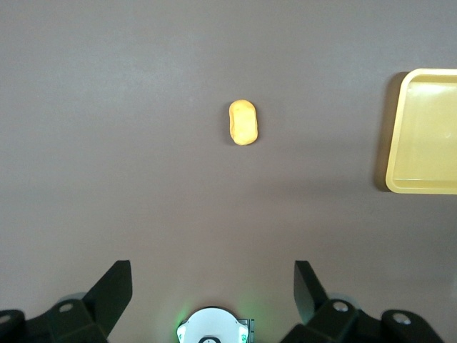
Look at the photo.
How wide do my fingers need to spread to hold the potato @ (x=244, y=122)?
A) 0.104 m B) 0.056 m
Answer: B)
In the real world, how long is the potato @ (x=244, y=122)?
A) 0.058 m B) 0.037 m C) 0.092 m D) 0.144 m
Answer: C)
